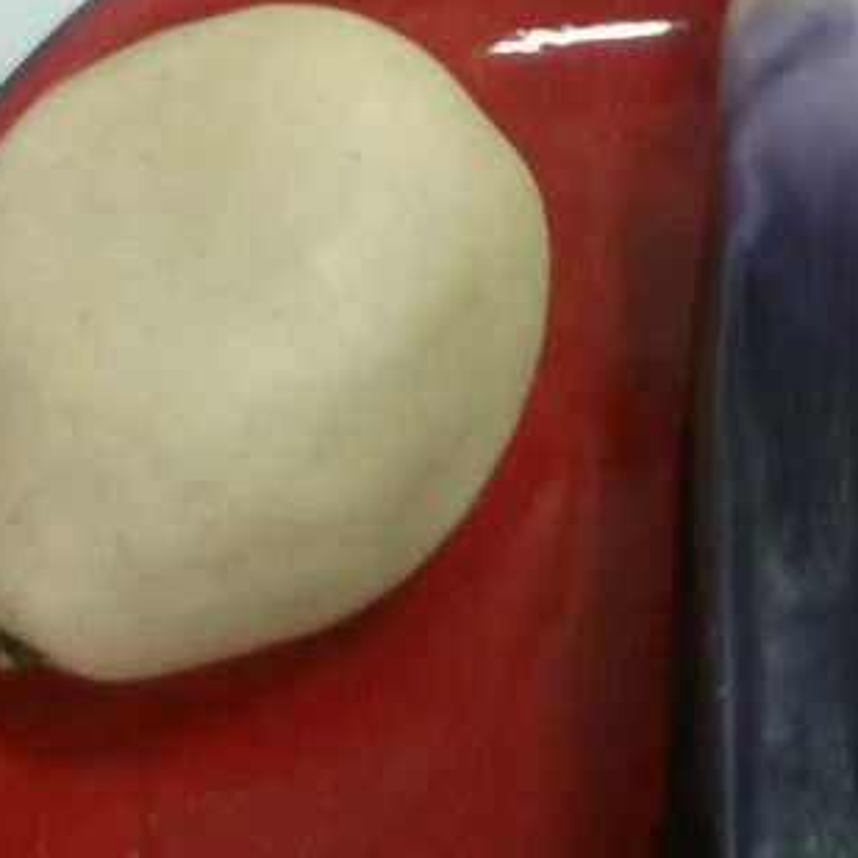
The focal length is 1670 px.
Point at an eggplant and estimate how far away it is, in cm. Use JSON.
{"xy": [817, 584], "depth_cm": 18.6}
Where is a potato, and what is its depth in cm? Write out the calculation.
Pixel: (229, 367)
Edge pixels: (151, 38), (301, 636)
Span in pixels = √((301 - 151)² + (636 - 38)²) = 617 px
Actual span ≈ 7.6 cm
Depth = focal length · actual span / span in pixels = 1670 · 7.6 / 617 = 20.6 cm
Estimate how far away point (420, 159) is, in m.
0.202
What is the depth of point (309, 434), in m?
0.195
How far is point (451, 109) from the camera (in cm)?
20.9
